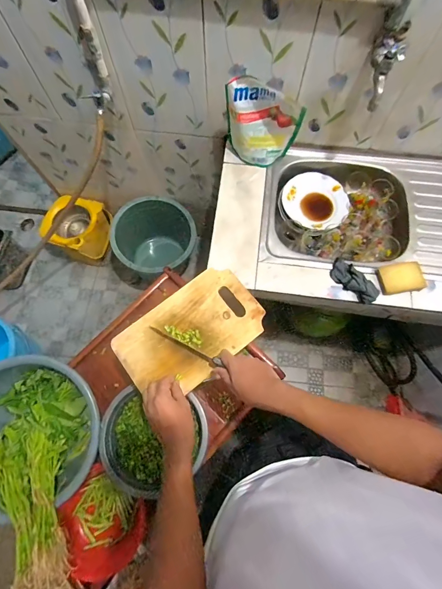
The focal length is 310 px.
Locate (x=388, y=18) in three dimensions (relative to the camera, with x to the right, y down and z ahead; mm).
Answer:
(327, -538, 589)

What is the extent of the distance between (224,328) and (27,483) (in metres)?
0.51

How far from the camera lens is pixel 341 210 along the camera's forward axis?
92.4 centimetres

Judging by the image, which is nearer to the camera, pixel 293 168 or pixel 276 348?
pixel 293 168

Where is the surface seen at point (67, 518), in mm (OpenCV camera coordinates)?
(-348, 508, 698)

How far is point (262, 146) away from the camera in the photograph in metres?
0.86

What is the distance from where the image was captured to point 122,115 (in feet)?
3.01

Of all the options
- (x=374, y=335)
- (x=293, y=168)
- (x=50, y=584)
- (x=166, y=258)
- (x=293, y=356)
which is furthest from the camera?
(x=166, y=258)

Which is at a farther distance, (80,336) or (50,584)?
(80,336)

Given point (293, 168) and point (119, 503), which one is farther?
point (293, 168)

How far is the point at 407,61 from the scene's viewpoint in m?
0.67

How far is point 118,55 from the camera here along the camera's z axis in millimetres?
755

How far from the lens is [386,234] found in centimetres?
87.7

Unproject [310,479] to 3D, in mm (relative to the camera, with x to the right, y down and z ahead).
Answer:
(116, 240, 404)

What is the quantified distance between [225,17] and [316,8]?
0.618 feet

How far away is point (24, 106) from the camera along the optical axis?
95.4 centimetres

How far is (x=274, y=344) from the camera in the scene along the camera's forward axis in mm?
1430

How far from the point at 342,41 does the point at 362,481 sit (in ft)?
2.67

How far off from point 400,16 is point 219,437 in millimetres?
960

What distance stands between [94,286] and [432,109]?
1467 mm

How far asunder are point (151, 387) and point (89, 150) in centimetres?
93.9

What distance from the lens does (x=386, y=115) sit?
0.79 meters

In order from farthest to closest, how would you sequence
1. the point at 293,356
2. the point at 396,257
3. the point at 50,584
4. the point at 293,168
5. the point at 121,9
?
the point at 293,356 → the point at 293,168 → the point at 396,257 → the point at 121,9 → the point at 50,584
